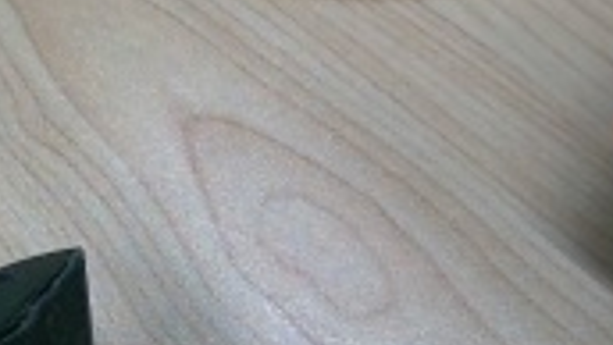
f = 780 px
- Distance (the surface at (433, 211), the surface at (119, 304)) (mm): 47
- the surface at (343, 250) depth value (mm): 111
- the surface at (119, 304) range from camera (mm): 108
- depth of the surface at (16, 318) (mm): 72
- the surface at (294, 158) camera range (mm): 120
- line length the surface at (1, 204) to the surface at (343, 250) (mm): 52
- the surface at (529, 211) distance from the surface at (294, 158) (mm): 36
